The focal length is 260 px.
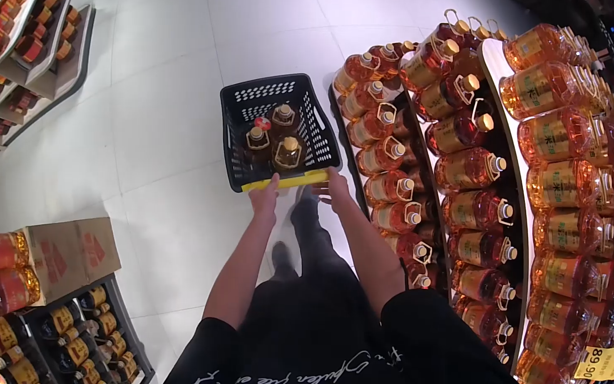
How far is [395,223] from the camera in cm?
120.5

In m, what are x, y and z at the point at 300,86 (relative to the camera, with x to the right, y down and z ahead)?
(-0.025, -0.466, 1.078)

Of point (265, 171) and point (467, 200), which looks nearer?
point (467, 200)

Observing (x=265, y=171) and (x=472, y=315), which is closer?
(x=472, y=315)

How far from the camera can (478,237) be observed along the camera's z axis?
2.855ft

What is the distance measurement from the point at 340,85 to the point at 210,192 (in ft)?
3.20

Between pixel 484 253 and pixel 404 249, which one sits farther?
pixel 404 249

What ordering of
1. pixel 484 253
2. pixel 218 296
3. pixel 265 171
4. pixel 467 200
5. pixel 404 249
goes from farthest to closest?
1. pixel 265 171
2. pixel 404 249
3. pixel 467 200
4. pixel 484 253
5. pixel 218 296

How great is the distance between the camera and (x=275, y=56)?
1.63 metres

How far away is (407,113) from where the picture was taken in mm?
1216

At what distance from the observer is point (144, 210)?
1.36 meters

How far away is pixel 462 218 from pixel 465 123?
1.217 ft

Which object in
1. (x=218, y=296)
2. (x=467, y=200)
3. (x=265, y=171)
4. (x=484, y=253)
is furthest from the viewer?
(x=265, y=171)

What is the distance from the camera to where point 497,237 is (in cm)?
82.0

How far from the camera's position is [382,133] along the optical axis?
47.22 inches

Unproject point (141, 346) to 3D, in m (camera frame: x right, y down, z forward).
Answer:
(-1.107, 1.023, 1.230)

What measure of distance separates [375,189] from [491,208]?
2.008 ft

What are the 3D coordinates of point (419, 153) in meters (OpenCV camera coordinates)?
(0.585, -0.208, 1.248)

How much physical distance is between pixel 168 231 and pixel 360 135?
1233 mm

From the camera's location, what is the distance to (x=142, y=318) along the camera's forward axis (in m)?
1.26

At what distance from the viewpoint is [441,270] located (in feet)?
4.22

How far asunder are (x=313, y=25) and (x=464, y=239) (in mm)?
1733

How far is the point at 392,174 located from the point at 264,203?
85.4 centimetres
